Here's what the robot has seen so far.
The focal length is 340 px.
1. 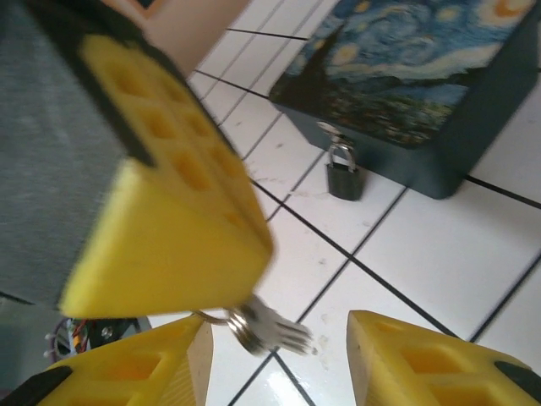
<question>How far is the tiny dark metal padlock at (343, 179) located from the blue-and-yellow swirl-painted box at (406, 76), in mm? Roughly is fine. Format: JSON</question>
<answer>{"result_mm": 92}</answer>
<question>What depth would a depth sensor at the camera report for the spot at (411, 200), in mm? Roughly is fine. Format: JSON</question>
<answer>{"result_mm": 264}</answer>
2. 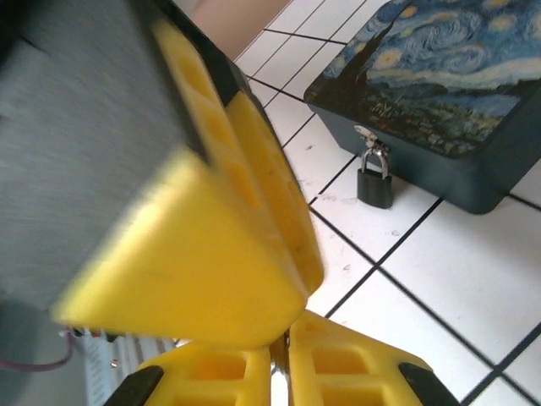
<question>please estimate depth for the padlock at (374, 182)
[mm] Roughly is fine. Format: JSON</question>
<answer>{"result_mm": 275}</answer>
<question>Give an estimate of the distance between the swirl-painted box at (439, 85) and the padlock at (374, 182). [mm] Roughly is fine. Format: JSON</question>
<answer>{"result_mm": 85}</answer>
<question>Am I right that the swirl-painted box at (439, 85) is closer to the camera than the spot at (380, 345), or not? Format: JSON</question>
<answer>{"result": false}</answer>
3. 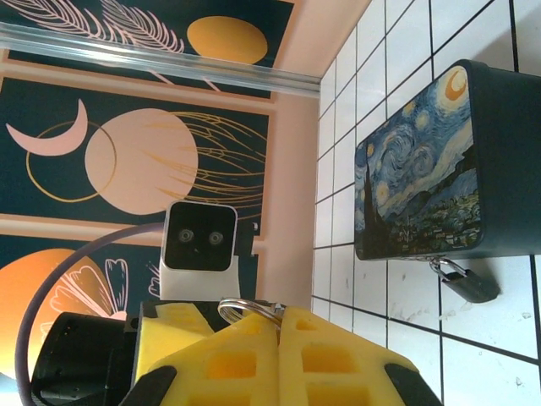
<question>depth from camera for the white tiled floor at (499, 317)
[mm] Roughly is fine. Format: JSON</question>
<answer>{"result_mm": 259}</answer>
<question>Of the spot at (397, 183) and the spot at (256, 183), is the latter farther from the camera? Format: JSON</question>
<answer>{"result": true}</answer>
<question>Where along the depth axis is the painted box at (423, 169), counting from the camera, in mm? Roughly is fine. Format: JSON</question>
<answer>{"result_mm": 251}</answer>
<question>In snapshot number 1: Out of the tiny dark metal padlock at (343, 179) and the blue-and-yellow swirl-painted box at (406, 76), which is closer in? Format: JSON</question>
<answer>{"result": "blue-and-yellow swirl-painted box"}</answer>
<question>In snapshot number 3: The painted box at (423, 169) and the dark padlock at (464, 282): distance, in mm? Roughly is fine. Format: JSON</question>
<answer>{"result_mm": 98}</answer>
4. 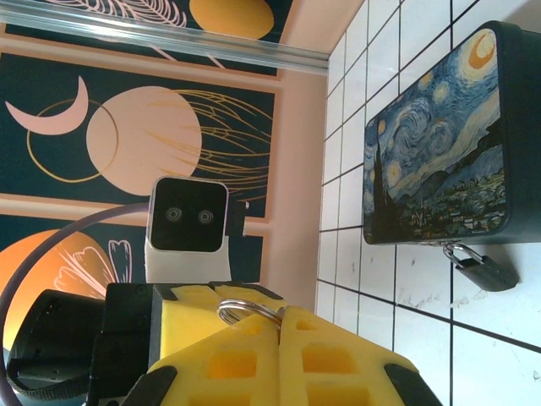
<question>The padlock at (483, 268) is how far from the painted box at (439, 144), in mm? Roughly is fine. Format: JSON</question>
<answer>{"result_mm": 99}</answer>
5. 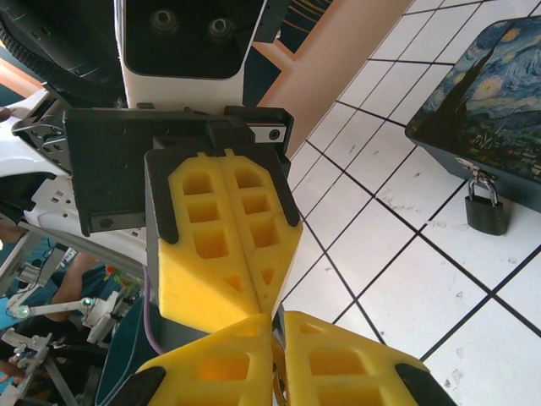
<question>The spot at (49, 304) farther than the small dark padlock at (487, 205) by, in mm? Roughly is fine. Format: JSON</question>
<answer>{"result_mm": 1037}</answer>
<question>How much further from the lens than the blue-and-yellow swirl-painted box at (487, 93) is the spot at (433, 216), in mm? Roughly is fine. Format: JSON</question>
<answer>{"result_mm": 77}</answer>
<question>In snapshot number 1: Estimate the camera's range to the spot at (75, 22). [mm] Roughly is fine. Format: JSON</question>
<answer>{"result_mm": 69}</answer>
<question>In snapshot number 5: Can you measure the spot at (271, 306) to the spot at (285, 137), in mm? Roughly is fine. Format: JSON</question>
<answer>{"result_mm": 98}</answer>
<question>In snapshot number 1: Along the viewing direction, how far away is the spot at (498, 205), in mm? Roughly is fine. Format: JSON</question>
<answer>{"result_mm": 226}</answer>
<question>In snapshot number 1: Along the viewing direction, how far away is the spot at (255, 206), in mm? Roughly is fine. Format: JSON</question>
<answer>{"result_mm": 86}</answer>
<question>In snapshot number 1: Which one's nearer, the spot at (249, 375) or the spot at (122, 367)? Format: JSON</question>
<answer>{"result": "spot at (122, 367)"}</answer>
